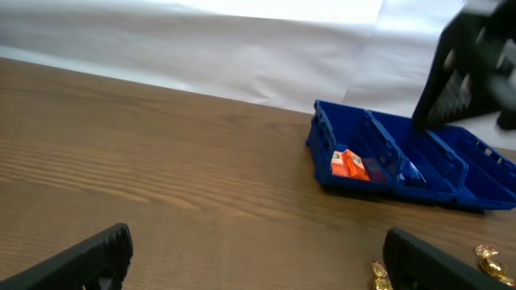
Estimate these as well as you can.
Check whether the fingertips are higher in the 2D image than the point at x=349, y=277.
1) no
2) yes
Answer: 2
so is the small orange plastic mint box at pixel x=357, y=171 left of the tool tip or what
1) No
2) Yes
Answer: 1
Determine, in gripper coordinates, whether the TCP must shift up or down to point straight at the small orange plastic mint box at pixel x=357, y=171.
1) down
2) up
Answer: 1
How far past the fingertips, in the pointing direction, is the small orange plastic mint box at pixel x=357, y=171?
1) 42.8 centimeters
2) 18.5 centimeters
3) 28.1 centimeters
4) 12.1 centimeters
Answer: 3
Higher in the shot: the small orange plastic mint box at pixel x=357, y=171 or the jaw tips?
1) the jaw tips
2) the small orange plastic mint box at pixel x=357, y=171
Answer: 2
